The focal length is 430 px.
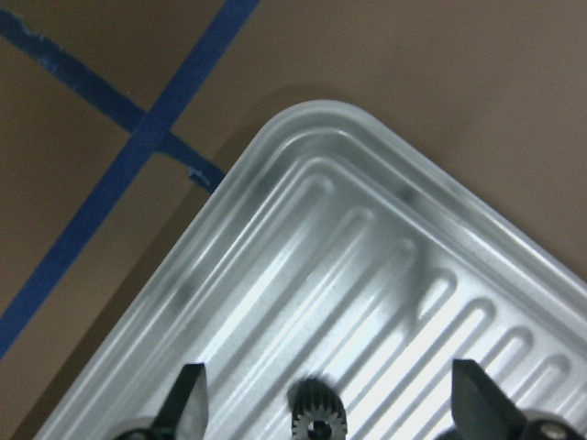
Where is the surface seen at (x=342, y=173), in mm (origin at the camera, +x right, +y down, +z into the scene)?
(18, -18, 161)

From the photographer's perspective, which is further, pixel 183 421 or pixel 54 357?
pixel 54 357

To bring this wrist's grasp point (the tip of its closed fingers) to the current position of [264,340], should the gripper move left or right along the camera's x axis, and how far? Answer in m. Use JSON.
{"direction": "left", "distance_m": 0.024}

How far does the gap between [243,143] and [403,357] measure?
10.6cm

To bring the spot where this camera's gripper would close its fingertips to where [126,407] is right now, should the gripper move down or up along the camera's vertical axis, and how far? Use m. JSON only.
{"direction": "down", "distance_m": 0.019}

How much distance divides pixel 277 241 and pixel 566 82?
0.408 ft

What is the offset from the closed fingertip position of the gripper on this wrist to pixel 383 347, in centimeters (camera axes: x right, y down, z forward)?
(2.4, -0.6, 1.1)

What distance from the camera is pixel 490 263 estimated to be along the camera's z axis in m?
0.167

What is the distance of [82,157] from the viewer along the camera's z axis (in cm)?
16.0

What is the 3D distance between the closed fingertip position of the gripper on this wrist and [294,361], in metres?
0.017

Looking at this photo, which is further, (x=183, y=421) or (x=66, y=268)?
(x=66, y=268)

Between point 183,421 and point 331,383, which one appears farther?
point 331,383

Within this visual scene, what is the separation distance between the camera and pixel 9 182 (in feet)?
0.527

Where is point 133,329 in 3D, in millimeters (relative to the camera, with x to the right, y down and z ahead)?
(-63, 43, 167)

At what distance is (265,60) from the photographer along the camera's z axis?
0.156m

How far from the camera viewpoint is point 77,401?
6.74 inches

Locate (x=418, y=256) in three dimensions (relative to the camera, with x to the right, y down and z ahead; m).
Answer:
(0.048, 0.014, 0.166)

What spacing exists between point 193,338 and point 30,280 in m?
0.067

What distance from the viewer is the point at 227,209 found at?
160mm

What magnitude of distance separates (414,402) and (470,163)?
0.326 feet

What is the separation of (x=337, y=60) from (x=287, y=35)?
0.020m

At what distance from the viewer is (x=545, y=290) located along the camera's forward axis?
0.169 meters

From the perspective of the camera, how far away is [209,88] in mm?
157

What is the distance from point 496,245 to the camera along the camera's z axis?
6.50 inches

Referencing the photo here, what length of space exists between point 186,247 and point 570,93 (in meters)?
0.156
